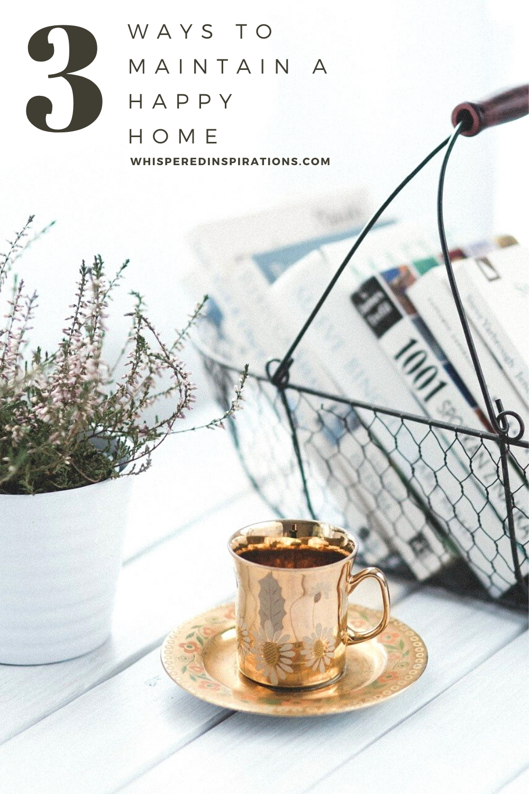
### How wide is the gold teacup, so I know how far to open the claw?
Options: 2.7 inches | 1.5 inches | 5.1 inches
2.7 inches

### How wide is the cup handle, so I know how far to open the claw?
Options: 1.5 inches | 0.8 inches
0.8 inches

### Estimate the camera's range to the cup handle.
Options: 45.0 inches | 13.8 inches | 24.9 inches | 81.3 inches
24.9 inches

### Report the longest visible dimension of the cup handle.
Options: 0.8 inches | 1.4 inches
1.4 inches

